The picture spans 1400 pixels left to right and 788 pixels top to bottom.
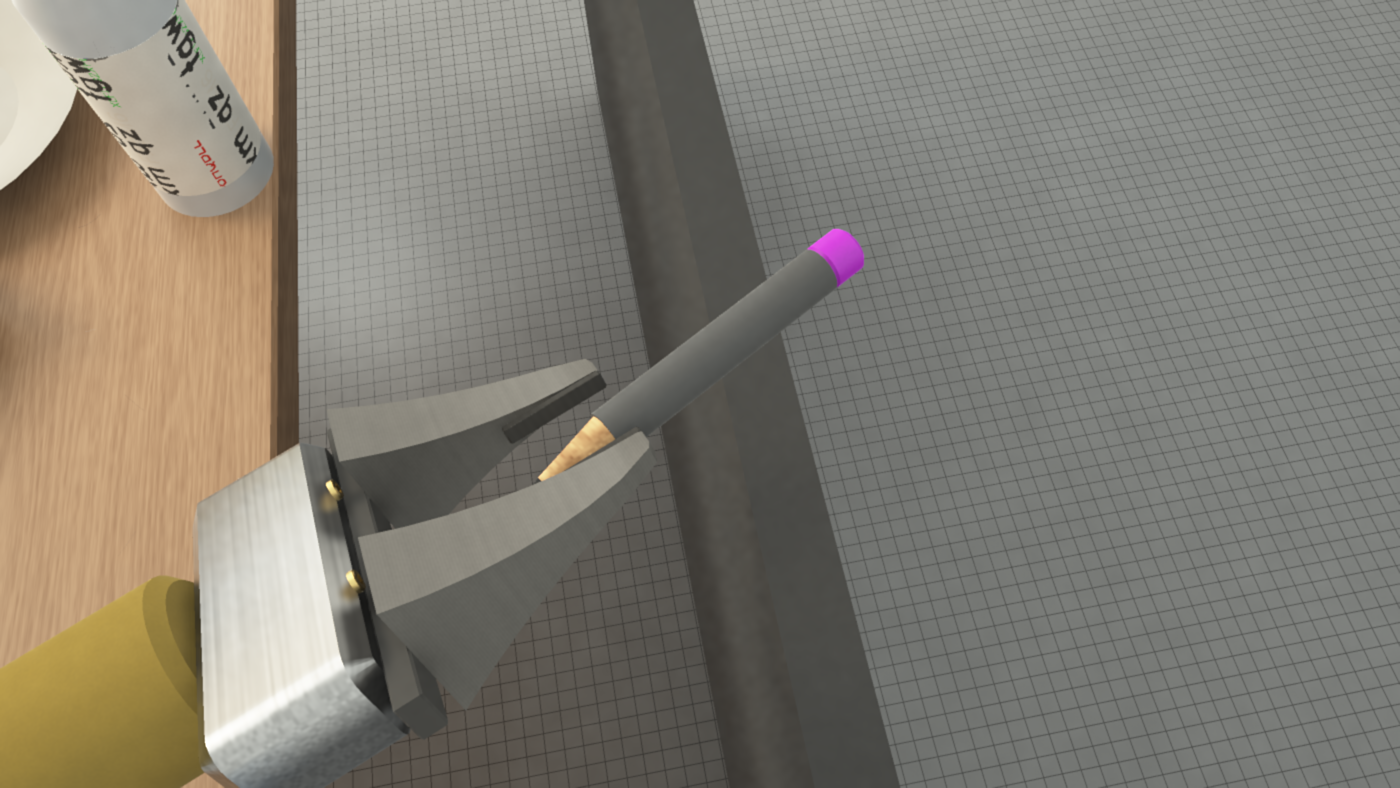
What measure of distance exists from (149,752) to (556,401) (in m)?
0.109

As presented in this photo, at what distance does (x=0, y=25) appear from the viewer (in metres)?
0.497

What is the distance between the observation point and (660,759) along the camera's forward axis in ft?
3.028

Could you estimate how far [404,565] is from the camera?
198 millimetres

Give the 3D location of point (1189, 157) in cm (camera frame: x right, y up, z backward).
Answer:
(58.7, 28.3, -122.9)

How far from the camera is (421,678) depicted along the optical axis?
19.0cm

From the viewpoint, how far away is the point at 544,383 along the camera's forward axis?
9.72 inches

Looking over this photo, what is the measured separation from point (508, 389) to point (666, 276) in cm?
24.8

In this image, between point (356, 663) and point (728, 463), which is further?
point (728, 463)

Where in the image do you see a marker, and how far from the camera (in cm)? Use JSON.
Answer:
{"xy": [718, 347], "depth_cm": 23.1}

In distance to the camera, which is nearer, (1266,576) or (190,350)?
(190,350)

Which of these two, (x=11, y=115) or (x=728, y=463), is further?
(x=11, y=115)

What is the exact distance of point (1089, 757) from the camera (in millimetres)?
916

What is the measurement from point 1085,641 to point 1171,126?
0.664 meters

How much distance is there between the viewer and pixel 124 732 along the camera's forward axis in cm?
20.0

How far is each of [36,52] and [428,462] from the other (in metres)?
0.399

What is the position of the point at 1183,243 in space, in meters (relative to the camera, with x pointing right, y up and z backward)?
(0.552, 0.172, -1.171)

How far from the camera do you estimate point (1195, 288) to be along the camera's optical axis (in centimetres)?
114.3
